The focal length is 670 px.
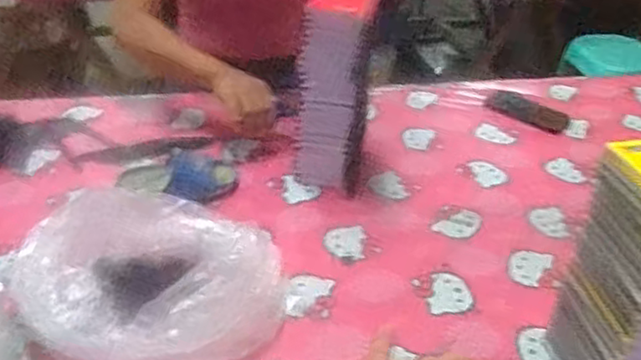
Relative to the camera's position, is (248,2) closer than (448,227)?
No

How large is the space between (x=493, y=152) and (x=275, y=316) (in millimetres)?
588

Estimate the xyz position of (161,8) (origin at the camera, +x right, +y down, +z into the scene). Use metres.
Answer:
(-0.318, -0.345, 1.390)

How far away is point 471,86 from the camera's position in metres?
1.471

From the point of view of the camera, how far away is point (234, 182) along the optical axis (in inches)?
42.97

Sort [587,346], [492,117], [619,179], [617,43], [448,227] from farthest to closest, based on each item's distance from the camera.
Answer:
[617,43] → [492,117] → [448,227] → [587,346] → [619,179]

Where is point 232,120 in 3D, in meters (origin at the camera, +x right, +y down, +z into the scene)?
(-0.145, -0.100, 1.141)

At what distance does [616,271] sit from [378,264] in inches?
14.14

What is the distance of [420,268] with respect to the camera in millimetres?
938

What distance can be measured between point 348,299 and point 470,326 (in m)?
0.162

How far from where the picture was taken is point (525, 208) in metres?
1.073

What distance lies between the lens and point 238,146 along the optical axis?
1.203m

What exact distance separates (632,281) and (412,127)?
699 mm

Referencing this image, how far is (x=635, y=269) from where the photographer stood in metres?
0.630

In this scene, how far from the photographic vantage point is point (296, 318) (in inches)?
33.79

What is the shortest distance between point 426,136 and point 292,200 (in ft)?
1.099

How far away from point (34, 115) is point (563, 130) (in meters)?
1.003

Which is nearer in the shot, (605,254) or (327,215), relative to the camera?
(605,254)

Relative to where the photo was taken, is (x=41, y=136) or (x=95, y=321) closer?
(x=95, y=321)

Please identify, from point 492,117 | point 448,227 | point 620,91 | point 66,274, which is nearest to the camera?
point 66,274

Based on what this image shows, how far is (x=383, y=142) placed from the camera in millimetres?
1240

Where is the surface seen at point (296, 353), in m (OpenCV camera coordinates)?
(-0.027, 0.207, 0.809)

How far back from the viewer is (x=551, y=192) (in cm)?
111.5
